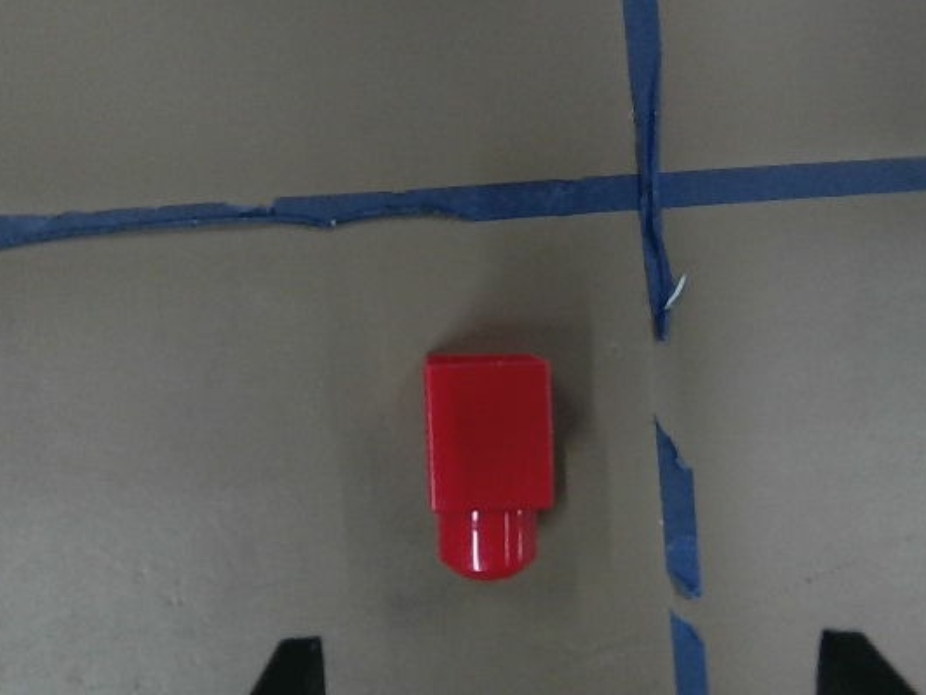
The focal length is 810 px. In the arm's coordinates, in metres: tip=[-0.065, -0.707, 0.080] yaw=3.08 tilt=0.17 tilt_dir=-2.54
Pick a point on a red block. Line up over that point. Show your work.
Red block: pixel (489, 404)
Going straight down, the gripper lands at: (526, 581)
Gap right in the image ≈ -0.010 m
Gap up in the image ≈ 0.046 m
Image right, in the arm's axes = (cos(yaw), sin(yaw)) = (cos(3.08), sin(3.08)) = (-0.998, 0.062)
Image up, in the arm's axes = (-sin(yaw), cos(yaw)) = (-0.062, -0.998)
Move = gap right · image right + gap up · image up = -0.010 · (-0.998, 0.062) + 0.046 · (-0.062, -0.998) = (0.007, -0.047) m
Target = tip + move = (-0.065, -0.707) + (0.007, -0.047) = (-0.058, -0.754) m
Length of the move = √(0.007² + (-0.047)²) = 0.048 m
Lined up already (within 0.02 m)? 0.048 ≥ 0.02, so no
